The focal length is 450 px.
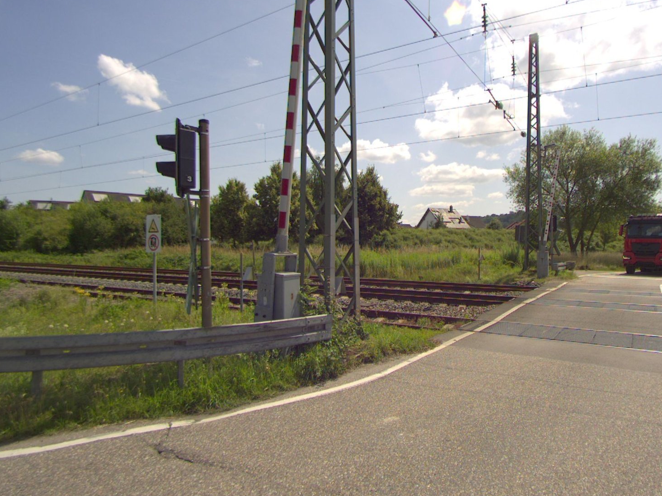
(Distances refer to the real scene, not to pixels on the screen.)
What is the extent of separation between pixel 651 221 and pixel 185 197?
30.1m

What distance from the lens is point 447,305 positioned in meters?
11.8

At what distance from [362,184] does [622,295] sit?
1364 inches

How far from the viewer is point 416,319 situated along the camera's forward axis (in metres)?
9.33

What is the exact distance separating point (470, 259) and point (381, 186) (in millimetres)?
25792

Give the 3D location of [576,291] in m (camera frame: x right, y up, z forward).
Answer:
(8.02, -1.37, 14.06)

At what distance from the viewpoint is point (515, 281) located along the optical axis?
18.5 m

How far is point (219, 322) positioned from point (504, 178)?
137 ft

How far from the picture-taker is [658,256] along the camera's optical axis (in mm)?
24193

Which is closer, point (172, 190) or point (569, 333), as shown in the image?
point (172, 190)

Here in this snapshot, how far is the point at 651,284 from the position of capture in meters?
16.0

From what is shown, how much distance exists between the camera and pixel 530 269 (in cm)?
2051

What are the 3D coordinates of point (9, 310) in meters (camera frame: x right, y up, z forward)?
(-7.89, -1.49, 11.71)

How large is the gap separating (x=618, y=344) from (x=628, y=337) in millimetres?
863

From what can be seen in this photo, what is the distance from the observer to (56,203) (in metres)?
71.6

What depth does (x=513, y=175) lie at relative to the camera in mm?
41106

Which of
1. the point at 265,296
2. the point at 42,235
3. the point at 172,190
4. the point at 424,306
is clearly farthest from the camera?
the point at 42,235

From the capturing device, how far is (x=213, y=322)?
7.55 m

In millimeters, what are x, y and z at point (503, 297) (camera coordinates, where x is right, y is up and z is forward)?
(5518, -1511, 13916)

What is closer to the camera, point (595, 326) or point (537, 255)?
point (595, 326)

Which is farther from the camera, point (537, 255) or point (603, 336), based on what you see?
point (537, 255)

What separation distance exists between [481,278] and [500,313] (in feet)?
32.7

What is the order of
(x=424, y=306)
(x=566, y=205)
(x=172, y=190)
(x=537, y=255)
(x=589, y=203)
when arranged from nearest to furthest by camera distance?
(x=172, y=190) → (x=424, y=306) → (x=537, y=255) → (x=589, y=203) → (x=566, y=205)
